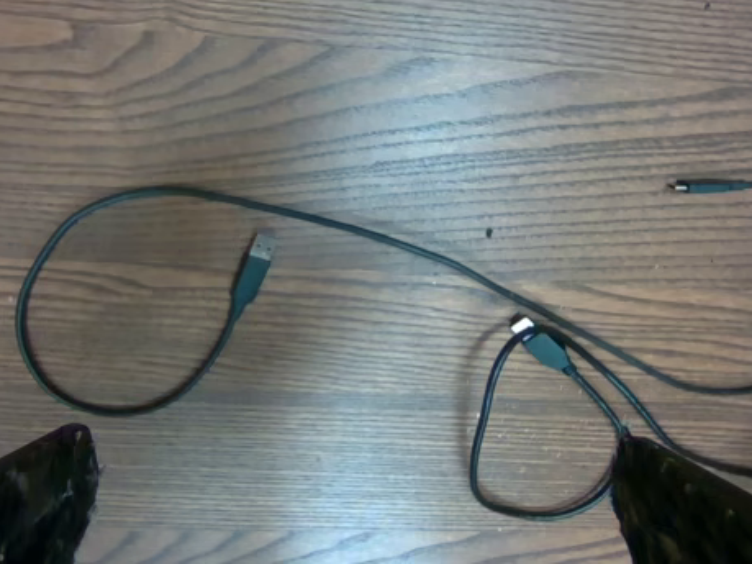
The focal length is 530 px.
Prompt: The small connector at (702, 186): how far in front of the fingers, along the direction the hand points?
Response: Around 9.1 inches.

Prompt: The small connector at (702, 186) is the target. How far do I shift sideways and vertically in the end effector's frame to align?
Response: Right 7.9 inches and down 0.8 inches.

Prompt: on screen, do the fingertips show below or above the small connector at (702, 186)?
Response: Below.

